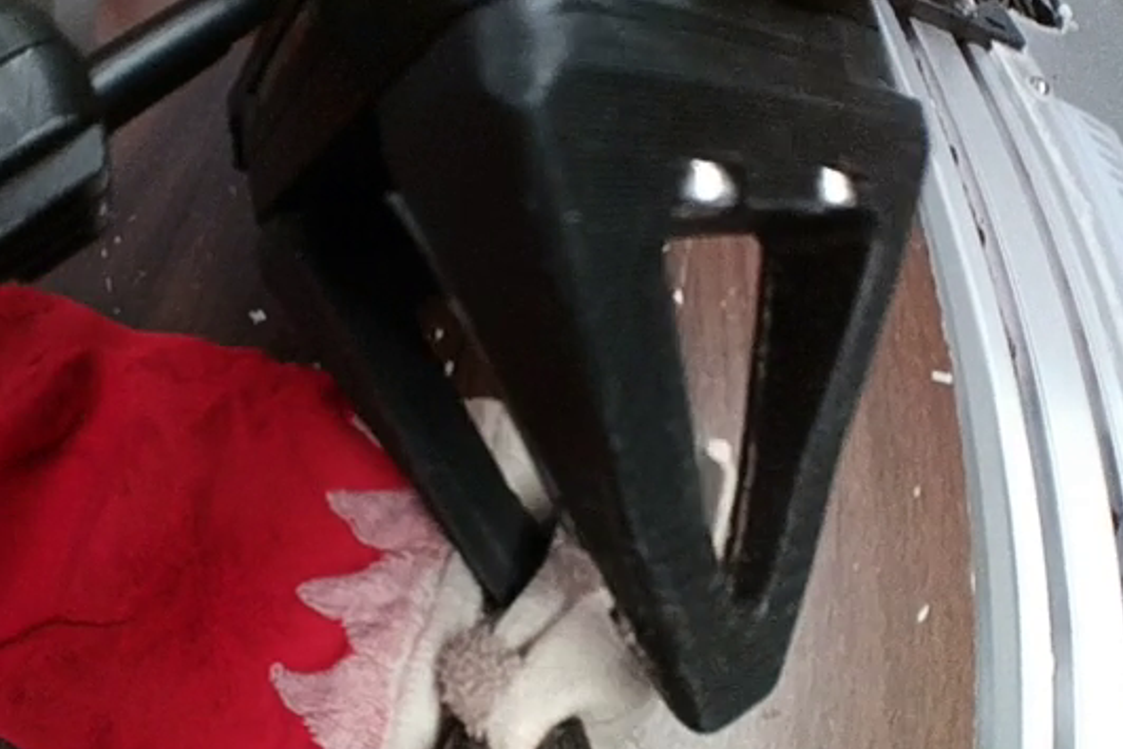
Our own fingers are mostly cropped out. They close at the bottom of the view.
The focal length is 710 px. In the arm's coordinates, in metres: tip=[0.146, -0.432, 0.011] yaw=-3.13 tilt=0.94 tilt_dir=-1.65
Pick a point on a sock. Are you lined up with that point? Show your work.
Sock: pixel (68, 534)
Spot straight below the gripper: (509, 745)
Gap right in the image ≈ -0.075 m
Gap up in the image ≈ 0.027 m
Image right, in the arm's axes = (cos(yaw), sin(yaw)) = (cos(-3.13), sin(-3.13)) = (-1.000, -0.012)
Image up, in the arm's axes = (-sin(yaw), cos(yaw)) = (0.012, -1.000)
Move = gap right · image right + gap up · image up = -0.075 · (-1.000, -0.012) + 0.027 · (0.012, -1.000) = (0.075, -0.026) m
Goal = tip + move = (0.146, -0.432) + (0.075, -0.026) = (0.221, -0.458) m
Distance to move = √(0.075² + (-0.026)²) = 0.079 m
Lined up (within 0.02 m)? 0.079 ≥ 0.02, so no
